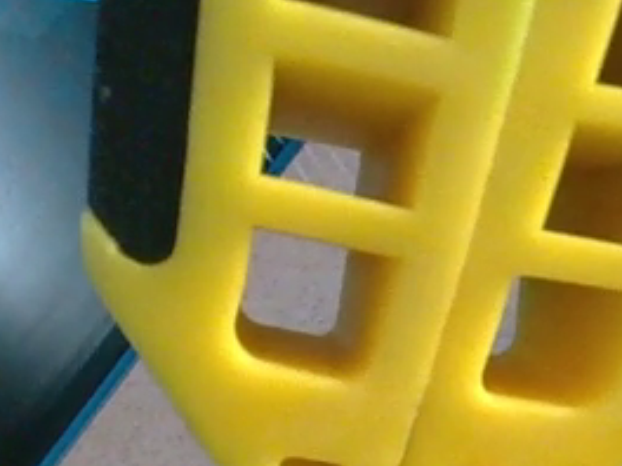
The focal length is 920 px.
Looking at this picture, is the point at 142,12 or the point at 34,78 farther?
the point at 34,78

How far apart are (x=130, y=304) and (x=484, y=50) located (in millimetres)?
28

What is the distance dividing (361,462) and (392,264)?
15 millimetres

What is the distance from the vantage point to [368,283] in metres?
0.065

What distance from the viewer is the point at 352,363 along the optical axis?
6.5cm

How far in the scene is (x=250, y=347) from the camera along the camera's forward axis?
64 mm

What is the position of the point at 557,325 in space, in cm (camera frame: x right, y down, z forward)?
(1.9, 0.7, 7.0)

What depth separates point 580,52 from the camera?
0.056 meters

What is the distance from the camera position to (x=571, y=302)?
0.225 feet

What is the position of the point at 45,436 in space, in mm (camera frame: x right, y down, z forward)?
(-174, 134, 601)

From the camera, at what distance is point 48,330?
60.8 centimetres

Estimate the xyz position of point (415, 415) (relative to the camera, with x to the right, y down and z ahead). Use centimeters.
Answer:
(0.8, 1.3, 6.6)

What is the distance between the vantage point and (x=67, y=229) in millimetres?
621

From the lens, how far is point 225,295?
0.061 m

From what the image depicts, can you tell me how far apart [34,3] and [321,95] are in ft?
1.954

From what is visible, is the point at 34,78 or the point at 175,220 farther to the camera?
the point at 34,78

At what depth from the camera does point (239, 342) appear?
0.206ft

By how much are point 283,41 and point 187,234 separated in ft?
0.045

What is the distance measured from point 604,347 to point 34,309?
22.56 inches

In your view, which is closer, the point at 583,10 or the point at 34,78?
the point at 583,10
